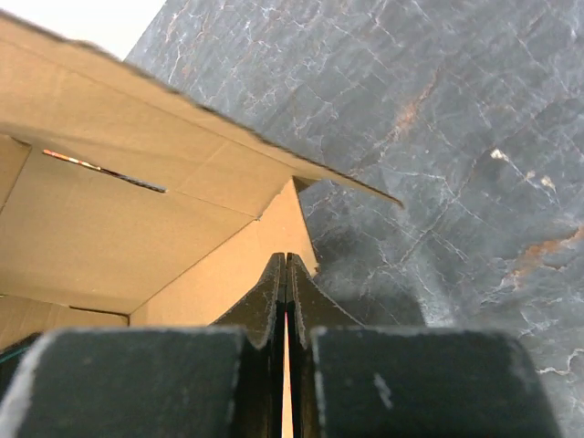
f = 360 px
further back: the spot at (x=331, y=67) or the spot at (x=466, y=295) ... the spot at (x=331, y=67)
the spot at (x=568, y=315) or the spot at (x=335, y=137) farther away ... the spot at (x=335, y=137)
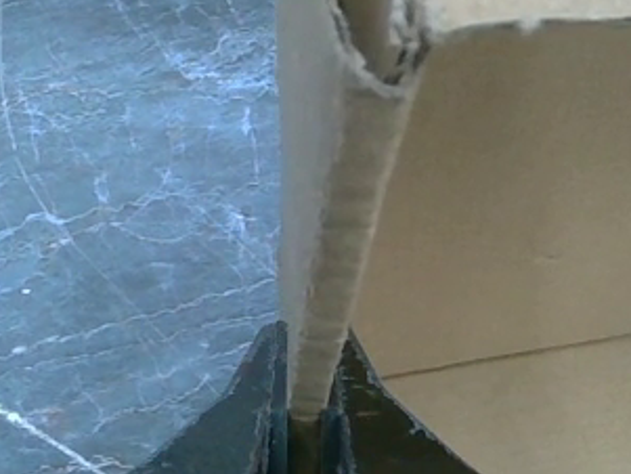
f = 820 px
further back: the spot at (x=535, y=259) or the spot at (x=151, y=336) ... the spot at (x=151, y=336)
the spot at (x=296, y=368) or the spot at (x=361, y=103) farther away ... the spot at (x=296, y=368)
